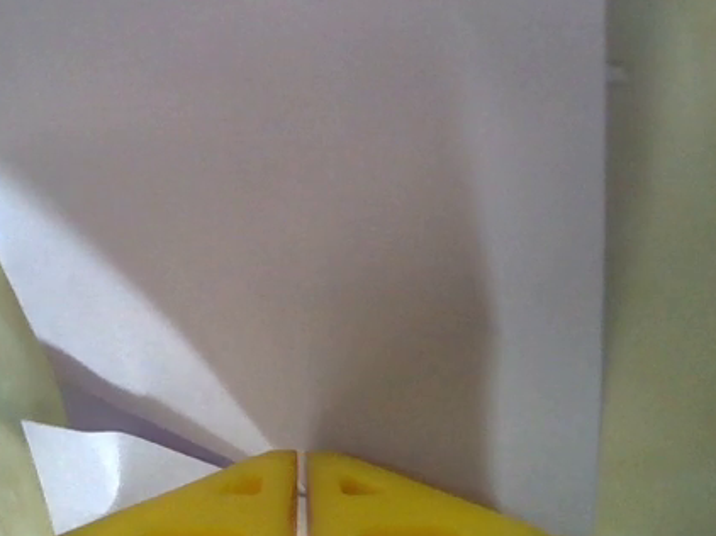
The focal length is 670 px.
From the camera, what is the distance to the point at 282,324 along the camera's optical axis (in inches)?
3.81

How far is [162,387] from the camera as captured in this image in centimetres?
11.8

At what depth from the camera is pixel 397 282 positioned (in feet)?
0.273

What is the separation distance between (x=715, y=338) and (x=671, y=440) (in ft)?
0.037

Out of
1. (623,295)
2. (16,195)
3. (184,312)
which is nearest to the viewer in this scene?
(623,295)

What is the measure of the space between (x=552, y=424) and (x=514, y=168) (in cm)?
2.8

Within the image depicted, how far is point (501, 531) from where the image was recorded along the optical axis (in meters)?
0.070

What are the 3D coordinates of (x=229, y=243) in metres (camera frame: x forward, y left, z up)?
(0.100, 0.019, 0.004)

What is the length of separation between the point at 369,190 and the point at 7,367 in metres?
0.123

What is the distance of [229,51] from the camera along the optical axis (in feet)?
0.301

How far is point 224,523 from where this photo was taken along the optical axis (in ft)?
0.232

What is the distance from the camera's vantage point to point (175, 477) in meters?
0.121

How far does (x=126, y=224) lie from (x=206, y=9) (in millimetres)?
42

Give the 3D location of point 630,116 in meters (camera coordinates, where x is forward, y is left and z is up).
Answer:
(0.065, -0.026, 0.014)

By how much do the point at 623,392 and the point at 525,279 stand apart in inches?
0.58

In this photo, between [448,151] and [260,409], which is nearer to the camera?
[448,151]

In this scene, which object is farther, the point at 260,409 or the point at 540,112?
the point at 260,409

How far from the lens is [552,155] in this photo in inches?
2.73

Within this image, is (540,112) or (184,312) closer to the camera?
(540,112)

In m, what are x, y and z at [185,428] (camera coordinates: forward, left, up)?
(0.116, 0.030, -0.028)

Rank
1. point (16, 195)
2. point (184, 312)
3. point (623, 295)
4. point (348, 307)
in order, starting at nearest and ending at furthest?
point (623, 295) → point (348, 307) → point (184, 312) → point (16, 195)

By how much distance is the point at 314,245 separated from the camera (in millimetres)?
90

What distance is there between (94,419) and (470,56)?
10.8cm
